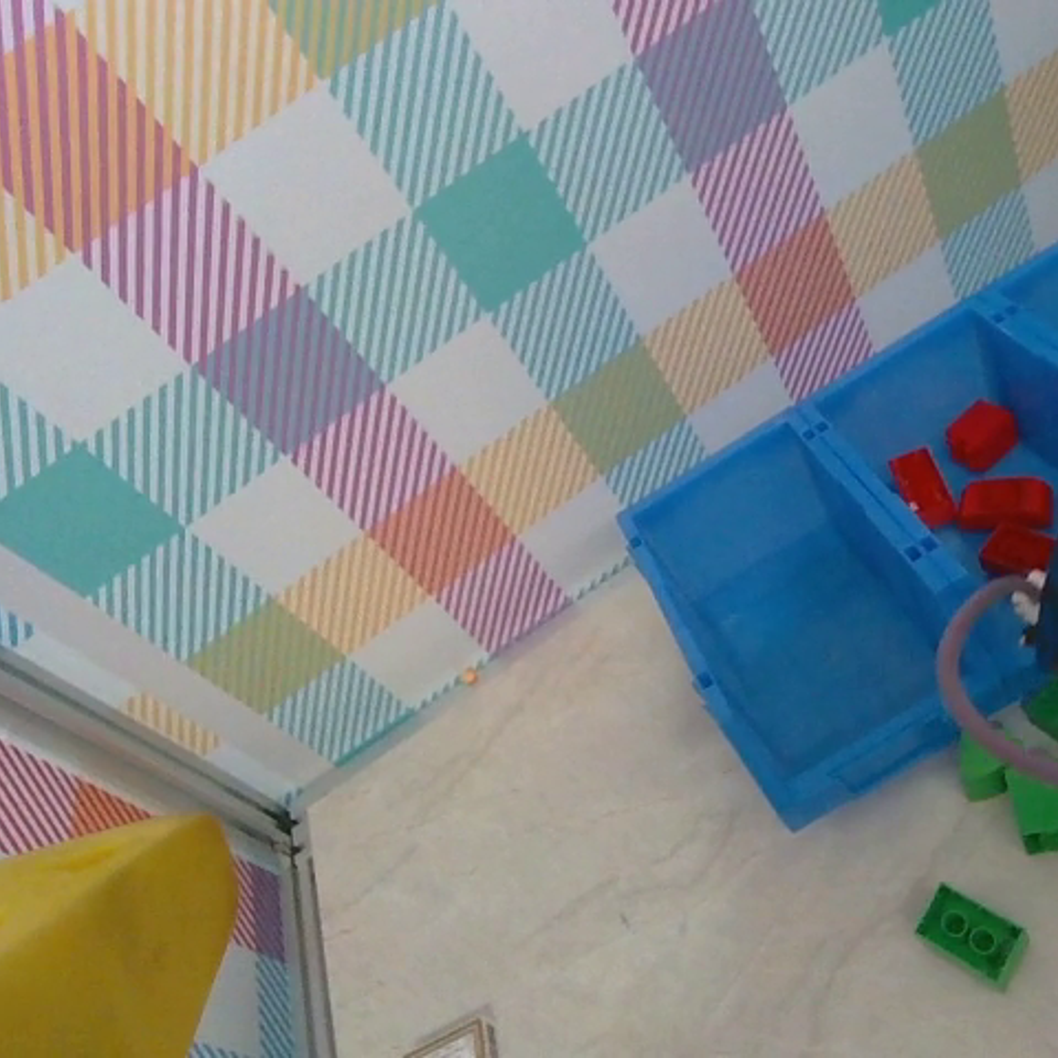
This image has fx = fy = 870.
Which edge of the photo, right or left, is the blue bin at (805, 605) farther from? -> left
To push the green brick at (1045, 810) off the farther of the photo's left and right edges, which side of it do I poke, left or right? -> right
